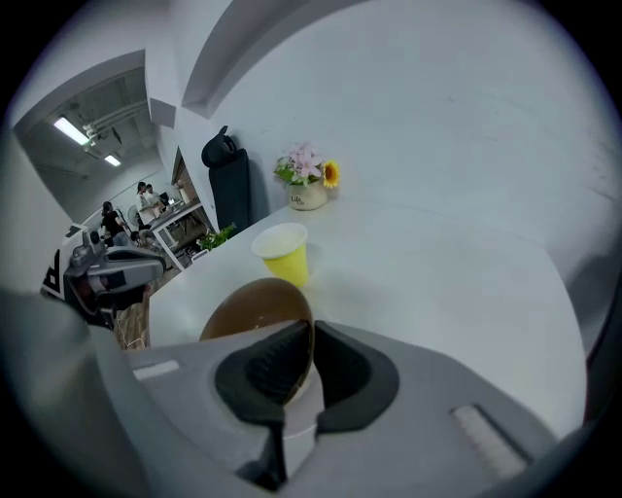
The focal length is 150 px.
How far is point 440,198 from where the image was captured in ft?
0.918

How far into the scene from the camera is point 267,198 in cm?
74.2

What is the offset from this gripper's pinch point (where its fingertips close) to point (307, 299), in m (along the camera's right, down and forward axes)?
(0.001, 0.016, 0.087)

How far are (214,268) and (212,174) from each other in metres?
0.826

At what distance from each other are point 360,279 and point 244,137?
0.807 m

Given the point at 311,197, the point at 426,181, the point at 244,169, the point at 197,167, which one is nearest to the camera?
the point at 426,181

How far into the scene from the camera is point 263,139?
521 millimetres

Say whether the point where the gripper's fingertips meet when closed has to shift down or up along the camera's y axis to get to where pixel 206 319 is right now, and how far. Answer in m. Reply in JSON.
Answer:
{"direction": "down", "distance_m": 0.057}

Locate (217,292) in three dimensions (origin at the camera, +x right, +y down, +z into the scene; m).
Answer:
(-0.170, 0.078, 0.231)

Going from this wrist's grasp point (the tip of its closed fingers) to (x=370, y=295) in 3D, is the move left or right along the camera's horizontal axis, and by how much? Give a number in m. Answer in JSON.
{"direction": "right", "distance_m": 0.083}

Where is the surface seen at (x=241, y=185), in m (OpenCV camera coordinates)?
(-0.332, -0.298, 0.622)

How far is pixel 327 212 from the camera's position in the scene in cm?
40.3

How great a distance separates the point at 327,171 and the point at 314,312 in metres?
0.378

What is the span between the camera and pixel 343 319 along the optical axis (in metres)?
0.160

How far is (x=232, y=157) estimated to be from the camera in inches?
23.13

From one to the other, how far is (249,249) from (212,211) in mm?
946

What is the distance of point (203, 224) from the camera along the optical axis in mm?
3053

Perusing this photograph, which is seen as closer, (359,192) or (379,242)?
(379,242)

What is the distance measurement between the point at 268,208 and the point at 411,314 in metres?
0.796

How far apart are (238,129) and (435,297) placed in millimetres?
946

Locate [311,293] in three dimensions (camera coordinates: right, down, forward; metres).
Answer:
(-0.001, 0.063, 0.200)

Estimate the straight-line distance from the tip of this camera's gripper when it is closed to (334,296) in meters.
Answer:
0.092

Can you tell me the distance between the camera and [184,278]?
0.277m

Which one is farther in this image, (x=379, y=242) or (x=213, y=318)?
(x=379, y=242)

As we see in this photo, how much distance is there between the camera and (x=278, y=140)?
48.3cm

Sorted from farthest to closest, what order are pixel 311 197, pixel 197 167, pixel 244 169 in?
1. pixel 197 167
2. pixel 244 169
3. pixel 311 197

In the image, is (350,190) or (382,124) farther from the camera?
(350,190)
